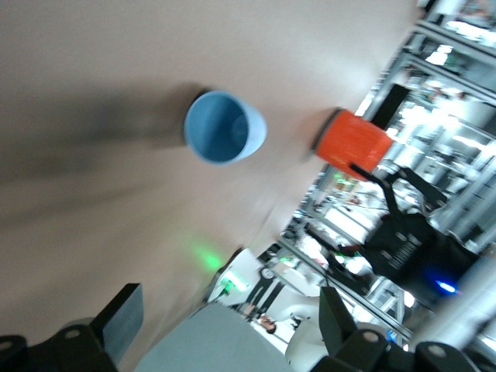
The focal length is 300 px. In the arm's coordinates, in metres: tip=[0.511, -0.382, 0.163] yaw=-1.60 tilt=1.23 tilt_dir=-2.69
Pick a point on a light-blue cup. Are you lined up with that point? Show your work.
Light-blue cup: pixel (225, 128)
Where the gripper would land if lowered straight down: (45, 149)
Gap right in the picture ≈ 0.166 m
Gap up in the picture ≈ -0.123 m (as if seen from straight overhead; perspective puts the point's pixel above the landing spot)
Picture right, in the arm's axes = (cos(yaw), sin(yaw)) = (cos(-1.60), sin(-1.60)) = (-0.029, -1.000)
Picture up, in the arm's axes = (-sin(yaw), cos(yaw)) = (1.000, -0.029)
Move = gap right · picture right + gap up · picture up = 0.166 · (-0.029, -1.000) + (-0.123) · (1.000, -0.029) = (-0.128, -0.162) m
Target = tip + move = (0.511, -0.382) + (-0.128, -0.162) = (0.383, -0.544) m
Length of the move = √((-0.128)² + (-0.162)²) = 0.206 m
Lined up (within 0.02 m)? 0.206 ≥ 0.02, so no
